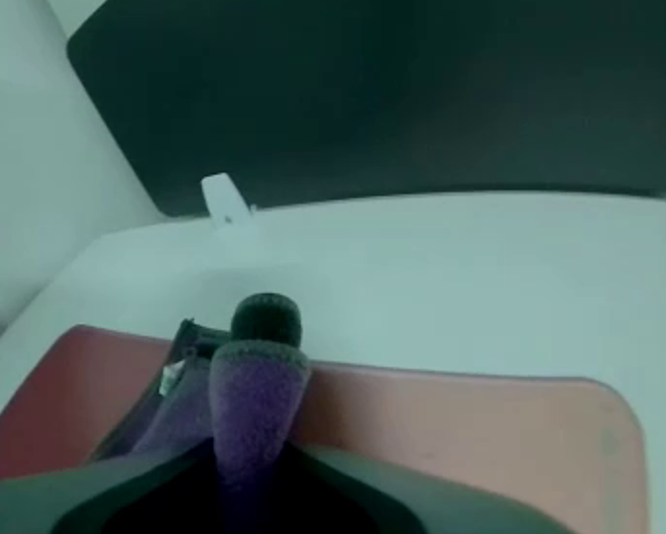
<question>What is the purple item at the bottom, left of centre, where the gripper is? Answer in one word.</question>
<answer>Cloth</answer>
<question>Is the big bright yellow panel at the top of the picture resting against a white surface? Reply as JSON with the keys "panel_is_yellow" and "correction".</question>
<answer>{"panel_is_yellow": false, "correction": "The big panel at the top is very dark, nearly black, not bright yellow."}</answer>
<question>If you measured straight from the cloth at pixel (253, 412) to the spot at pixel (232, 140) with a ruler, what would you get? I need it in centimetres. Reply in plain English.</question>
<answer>My estimate is 27.0 cm.</answer>
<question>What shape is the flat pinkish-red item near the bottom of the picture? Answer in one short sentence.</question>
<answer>It looks like a rectangle with rounded corners.</answer>
